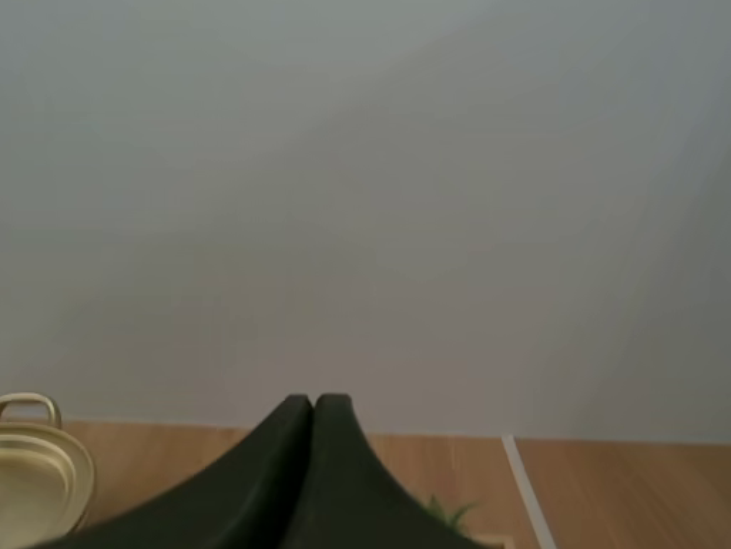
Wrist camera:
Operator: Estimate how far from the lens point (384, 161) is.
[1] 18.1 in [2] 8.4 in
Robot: [1] 18.1 in
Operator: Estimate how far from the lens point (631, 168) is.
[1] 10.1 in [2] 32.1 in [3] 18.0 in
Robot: [3] 18.0 in
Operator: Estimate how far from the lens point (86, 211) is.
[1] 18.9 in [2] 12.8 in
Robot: [1] 18.9 in
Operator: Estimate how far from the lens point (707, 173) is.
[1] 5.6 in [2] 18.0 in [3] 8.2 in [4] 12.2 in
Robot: [2] 18.0 in
